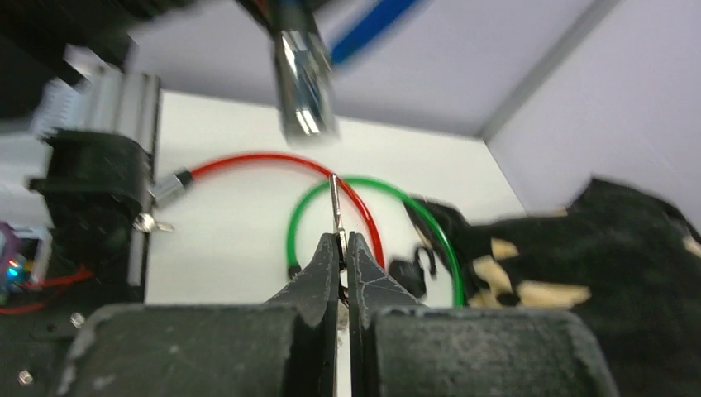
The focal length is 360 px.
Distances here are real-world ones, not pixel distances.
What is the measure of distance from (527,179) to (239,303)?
26.11 inches

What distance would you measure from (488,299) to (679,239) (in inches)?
10.28

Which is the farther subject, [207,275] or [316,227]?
[316,227]

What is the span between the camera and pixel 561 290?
16.73 inches

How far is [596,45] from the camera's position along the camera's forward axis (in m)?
0.67

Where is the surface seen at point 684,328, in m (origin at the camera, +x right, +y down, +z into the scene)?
(0.359, 0.138, 0.380)

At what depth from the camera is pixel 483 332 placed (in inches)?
1.29

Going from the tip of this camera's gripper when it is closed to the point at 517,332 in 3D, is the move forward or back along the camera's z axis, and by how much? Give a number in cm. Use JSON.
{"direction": "back", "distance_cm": 11.7}

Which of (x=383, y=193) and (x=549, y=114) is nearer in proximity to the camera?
(x=383, y=193)

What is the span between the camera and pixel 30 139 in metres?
0.28

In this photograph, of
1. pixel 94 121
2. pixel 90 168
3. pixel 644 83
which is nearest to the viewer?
pixel 90 168

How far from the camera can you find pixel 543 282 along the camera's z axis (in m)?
0.44

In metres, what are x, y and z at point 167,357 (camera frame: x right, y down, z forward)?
(-0.016, 0.014, 0.032)

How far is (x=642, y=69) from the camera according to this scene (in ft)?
1.99

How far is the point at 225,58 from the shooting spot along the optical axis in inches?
22.85

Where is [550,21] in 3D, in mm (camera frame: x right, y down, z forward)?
(381, -336, 670)

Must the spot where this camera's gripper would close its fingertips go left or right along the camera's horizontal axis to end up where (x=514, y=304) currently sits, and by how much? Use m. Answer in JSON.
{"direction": "right", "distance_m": 0.213}

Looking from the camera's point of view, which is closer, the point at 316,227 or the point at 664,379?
the point at 664,379

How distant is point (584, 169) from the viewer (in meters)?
0.68

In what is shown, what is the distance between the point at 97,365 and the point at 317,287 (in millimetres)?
59

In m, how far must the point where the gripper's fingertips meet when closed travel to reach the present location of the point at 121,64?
0.21

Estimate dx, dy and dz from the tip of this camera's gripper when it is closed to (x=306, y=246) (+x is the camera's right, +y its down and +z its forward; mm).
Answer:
(-56, 48, 340)

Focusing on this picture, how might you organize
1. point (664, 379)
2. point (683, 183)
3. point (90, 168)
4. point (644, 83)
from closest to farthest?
point (90, 168) → point (664, 379) → point (683, 183) → point (644, 83)

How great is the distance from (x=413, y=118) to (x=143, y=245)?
23.35 inches

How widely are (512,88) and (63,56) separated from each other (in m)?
0.81

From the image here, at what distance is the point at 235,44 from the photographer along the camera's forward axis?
1.854 ft

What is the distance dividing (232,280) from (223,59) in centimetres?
36.8
